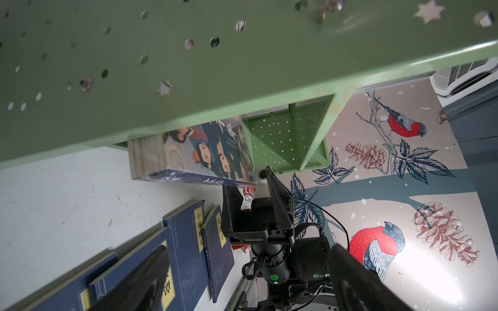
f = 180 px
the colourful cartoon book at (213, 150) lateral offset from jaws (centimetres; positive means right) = -3.1
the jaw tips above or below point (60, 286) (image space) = above
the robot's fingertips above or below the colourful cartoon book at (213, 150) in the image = below
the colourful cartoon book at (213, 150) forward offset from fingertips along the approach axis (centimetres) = 8.5
